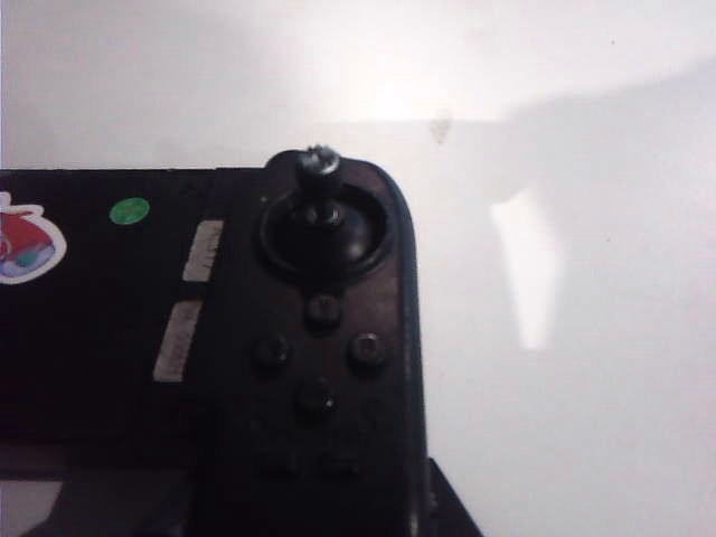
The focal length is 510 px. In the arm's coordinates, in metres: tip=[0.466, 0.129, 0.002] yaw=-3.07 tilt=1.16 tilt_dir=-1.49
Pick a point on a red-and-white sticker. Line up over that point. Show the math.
Red-and-white sticker: pixel (34, 245)
Spot straight below the gripper: (316, 464)
Gap right in the image ~ -0.072 m
Gap up in the image ~ 0.049 m
Image right, in the arm's axes = (cos(yaw), sin(yaw)) = (cos(-3.07), sin(-3.07)) = (-0.997, -0.072)
Image up, in the arm's axes = (-sin(yaw), cos(yaw)) = (0.072, -0.997)
Move = gap right * image right + gap up * image up = -0.072 * (-0.997, -0.072) + 0.049 * (0.072, -0.997) = (0.075, -0.044) m
Target = tip + move = (0.466, 0.129) + (0.075, -0.044) = (0.541, 0.085) m
Distance to move = sqrt(0.075**2 + (-0.044)**2) = 0.087 m
Lined up before the move (within 0.02 m)? 0.087 >= 0.02, so no
